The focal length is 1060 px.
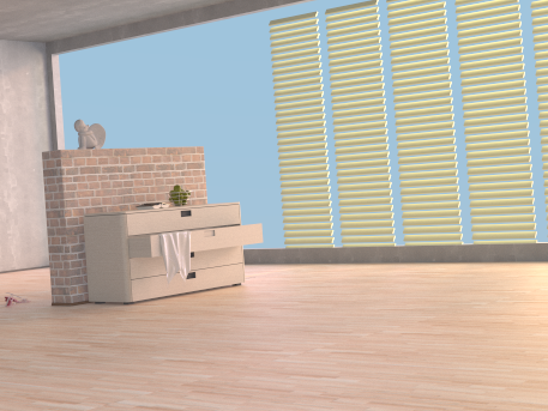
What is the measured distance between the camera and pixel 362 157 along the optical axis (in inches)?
358

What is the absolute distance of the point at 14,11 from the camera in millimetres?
9611

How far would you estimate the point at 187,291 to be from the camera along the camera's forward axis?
290 inches

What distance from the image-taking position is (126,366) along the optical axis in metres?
4.47

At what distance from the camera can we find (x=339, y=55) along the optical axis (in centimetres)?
918

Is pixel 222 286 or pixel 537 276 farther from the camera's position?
pixel 222 286

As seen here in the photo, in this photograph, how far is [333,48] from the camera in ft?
30.3

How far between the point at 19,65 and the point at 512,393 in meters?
8.96

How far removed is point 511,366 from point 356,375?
0.56 m

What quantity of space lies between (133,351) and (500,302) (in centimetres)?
207

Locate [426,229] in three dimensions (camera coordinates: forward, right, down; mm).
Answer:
(8754, 1247, 195)

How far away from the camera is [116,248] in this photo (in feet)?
22.9

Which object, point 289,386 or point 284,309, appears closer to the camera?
point 289,386

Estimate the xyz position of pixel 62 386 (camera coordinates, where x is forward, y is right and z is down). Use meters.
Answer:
(4.08, -0.81, 0.69)

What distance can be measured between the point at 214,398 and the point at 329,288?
3.57 meters

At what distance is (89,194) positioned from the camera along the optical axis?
24.0 feet

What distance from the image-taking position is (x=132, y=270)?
22.9ft

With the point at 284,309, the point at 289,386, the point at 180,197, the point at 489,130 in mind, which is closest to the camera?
the point at 289,386

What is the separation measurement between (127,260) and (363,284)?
5.27 feet

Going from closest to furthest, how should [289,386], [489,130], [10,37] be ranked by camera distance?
1. [289,386]
2. [489,130]
3. [10,37]

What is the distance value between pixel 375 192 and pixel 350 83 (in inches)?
38.0

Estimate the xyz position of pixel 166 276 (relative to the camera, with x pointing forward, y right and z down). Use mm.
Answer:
(7217, -733, 479)

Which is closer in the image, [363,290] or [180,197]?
[363,290]
